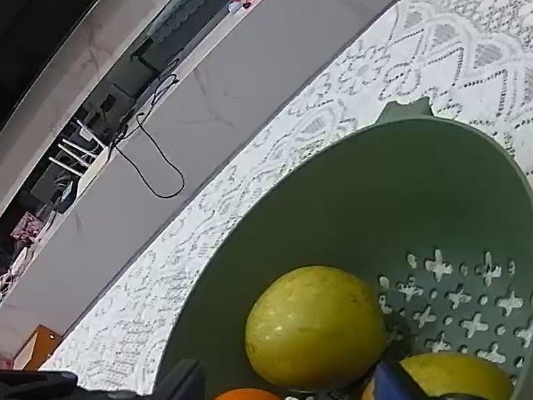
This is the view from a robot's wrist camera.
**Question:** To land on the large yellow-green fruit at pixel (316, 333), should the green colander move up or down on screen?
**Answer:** down

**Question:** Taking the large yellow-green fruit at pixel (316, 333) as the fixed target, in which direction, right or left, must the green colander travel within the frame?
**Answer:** left

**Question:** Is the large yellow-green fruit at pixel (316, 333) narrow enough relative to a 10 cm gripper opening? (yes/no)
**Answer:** Yes

